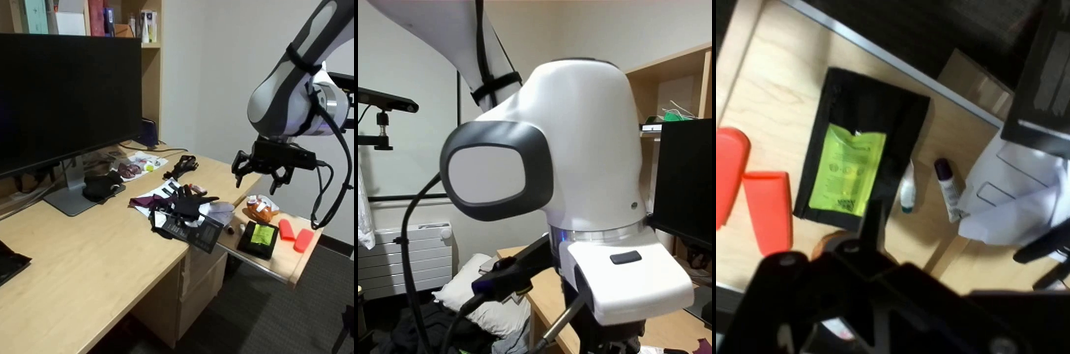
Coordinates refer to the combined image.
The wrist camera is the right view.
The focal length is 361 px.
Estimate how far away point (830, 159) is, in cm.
36.7
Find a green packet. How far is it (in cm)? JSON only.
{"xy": [848, 170], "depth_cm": 37.2}
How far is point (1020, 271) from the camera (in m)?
0.391
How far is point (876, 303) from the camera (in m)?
0.095
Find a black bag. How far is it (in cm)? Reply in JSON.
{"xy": [880, 104], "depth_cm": 35.1}
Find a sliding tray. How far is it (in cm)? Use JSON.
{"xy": [771, 93], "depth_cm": 34.8}
